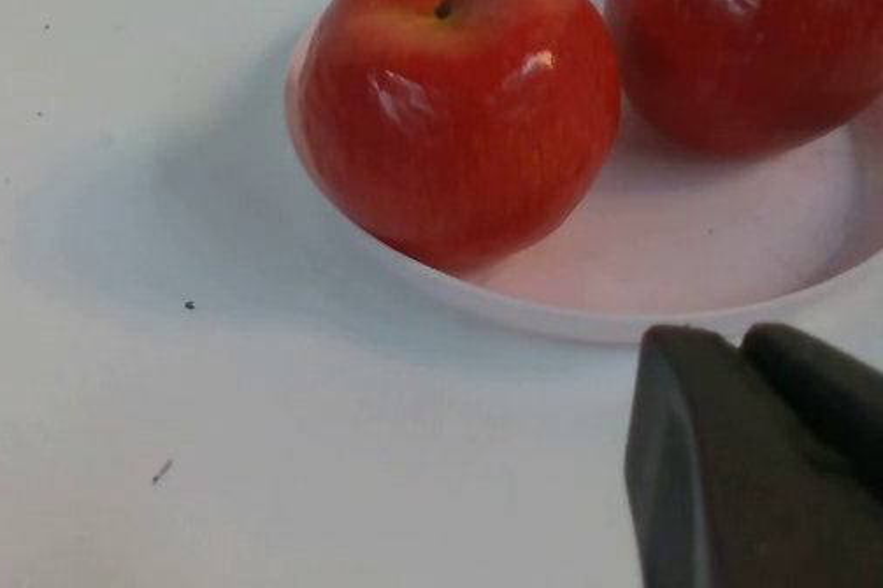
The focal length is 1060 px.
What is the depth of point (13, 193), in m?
0.328
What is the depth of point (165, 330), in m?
0.283
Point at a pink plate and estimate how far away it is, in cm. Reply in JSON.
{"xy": [720, 246], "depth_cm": 28.7}
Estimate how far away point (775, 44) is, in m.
0.259
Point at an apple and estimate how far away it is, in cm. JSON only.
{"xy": [459, 83], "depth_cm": 23.7}
